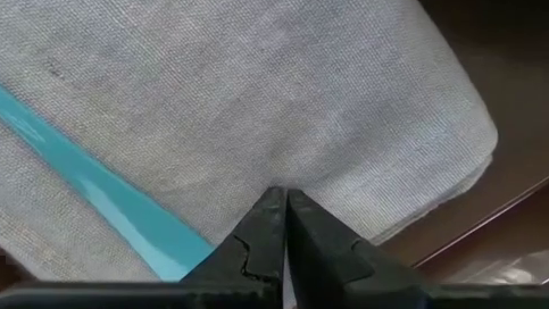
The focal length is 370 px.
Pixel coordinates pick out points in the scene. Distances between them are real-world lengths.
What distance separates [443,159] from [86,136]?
9.5cm

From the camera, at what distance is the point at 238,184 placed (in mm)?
104

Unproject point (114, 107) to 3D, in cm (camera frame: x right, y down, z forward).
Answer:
(-4.1, -1.2, 9.1)

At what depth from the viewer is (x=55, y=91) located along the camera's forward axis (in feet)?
0.286

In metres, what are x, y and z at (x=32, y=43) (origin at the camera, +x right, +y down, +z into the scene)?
(-0.057, -0.026, 0.082)

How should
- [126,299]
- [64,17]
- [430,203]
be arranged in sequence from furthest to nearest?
[430,203] → [64,17] → [126,299]

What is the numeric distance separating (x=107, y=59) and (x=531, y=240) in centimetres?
13.6

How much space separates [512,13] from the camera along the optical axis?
0.327 ft

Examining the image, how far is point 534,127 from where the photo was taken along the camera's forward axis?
11.3 centimetres

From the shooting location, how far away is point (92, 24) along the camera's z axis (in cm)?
8.2

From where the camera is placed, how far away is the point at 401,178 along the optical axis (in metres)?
0.103

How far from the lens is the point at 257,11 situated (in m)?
0.086

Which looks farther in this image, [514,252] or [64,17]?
[514,252]

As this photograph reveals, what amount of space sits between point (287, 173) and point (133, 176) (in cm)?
4.2

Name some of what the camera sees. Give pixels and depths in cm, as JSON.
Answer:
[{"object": "turquoise-handled utensil", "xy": [59, 142], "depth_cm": 9.2}, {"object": "grey napkin", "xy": [230, 74], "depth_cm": 9.1}]

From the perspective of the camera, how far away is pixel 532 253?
4.80 inches

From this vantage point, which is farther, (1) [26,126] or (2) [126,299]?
(1) [26,126]

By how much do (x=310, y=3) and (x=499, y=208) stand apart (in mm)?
89
